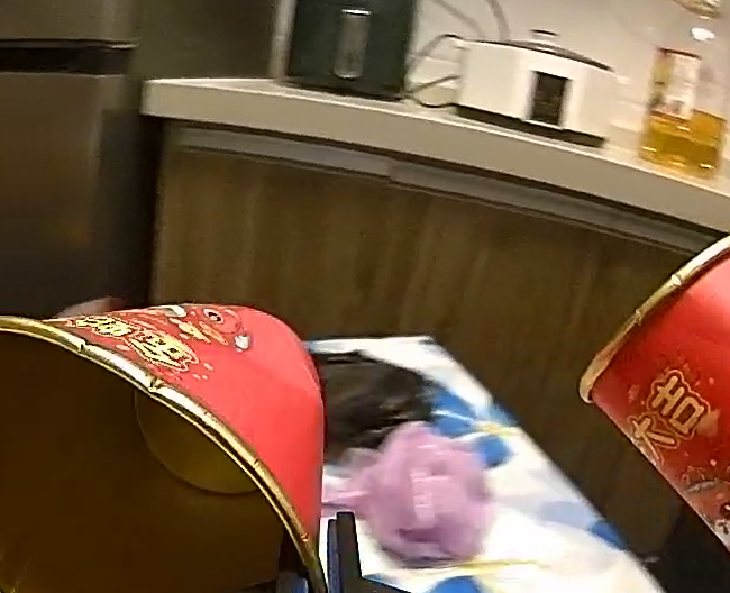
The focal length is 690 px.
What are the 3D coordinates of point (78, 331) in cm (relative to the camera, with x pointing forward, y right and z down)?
(10.1, -4.5, 0.5)

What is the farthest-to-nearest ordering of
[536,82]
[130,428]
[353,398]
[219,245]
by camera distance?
[536,82] → [219,245] → [353,398] → [130,428]

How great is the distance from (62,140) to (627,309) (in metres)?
0.762

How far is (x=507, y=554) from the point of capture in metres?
0.314

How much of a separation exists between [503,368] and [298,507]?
847mm

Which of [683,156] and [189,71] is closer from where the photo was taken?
[189,71]

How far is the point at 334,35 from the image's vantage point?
1083 mm

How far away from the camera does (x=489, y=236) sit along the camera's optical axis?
0.878 m

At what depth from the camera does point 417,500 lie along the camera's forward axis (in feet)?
0.929

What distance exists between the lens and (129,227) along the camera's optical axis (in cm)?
90.8

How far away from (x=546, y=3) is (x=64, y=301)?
1.055 meters

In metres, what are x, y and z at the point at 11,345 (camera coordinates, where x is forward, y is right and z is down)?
(0.125, -0.071, 0.009)

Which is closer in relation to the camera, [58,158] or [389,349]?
[389,349]

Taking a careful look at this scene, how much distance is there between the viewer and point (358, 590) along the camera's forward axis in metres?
0.095

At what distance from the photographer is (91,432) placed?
149 millimetres

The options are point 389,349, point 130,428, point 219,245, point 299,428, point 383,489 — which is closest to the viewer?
point 299,428

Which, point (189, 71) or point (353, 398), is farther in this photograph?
point (189, 71)

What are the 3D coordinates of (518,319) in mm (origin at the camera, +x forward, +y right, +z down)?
(901, 205, 28)

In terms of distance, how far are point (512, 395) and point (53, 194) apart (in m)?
0.673

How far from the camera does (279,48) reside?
1.371 meters

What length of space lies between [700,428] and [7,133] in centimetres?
88.5

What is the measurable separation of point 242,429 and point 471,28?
1338 mm

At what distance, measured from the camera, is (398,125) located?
842 mm
